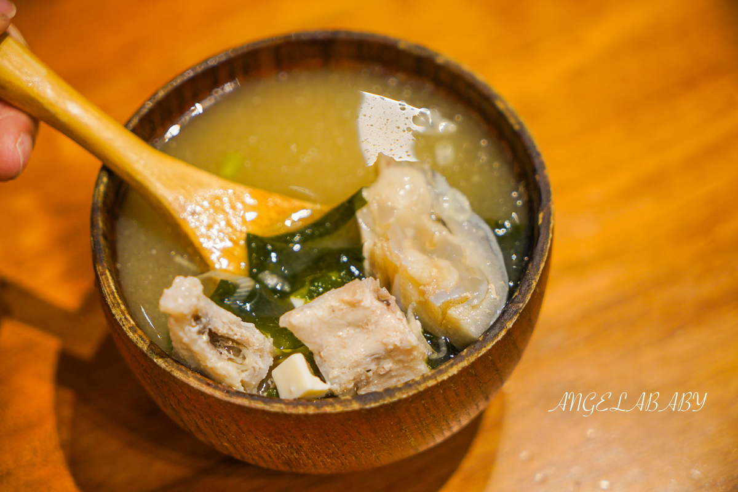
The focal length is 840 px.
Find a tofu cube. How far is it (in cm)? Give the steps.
Position in the image: (297, 379)
Opposite edges: (274, 367), (325, 395)
Span in pixels = √((325 − 274)² + (395 − 367)²) = 58 px
True span ≈ 1.4 cm
Distance from the camera = focal length × true span / span in pixels = 840 × 1.4 / 58 = 20.3 cm
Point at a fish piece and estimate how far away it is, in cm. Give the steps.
Position in the image: (432, 251)
Opposite edges: (377, 160), (483, 331)
Span in pixels = √((483 − 377)² + (331 − 160)²) = 201 px
True span ≈ 5.4 cm
Distance from the camera = focal length × true span / span in pixels = 840 × 5.4 / 201 = 22.6 cm
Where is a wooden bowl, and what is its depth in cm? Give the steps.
Position in the image: (353, 414)
Opposite edges: (317, 470), (346, 34)
Span in pixels = √((346 − 317)² + (470 − 34)²) = 437 px
True span ≈ 10.6 cm
Distance from the camera = focal length × true span / span in pixels = 840 × 10.6 / 437 = 20.4 cm
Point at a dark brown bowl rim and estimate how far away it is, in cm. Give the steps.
Position in the image: (365, 399)
Opposite edges: (103, 292), (549, 203)
Span in pixels = √((549 − 103)² + (292 − 203)²) = 455 px
True span ≈ 11.1 cm
Distance from the camera = focal length × true span / span in pixels = 840 × 11.1 / 455 = 20.5 cm
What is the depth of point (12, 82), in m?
0.224
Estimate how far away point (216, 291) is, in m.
0.226
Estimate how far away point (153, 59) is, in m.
0.336
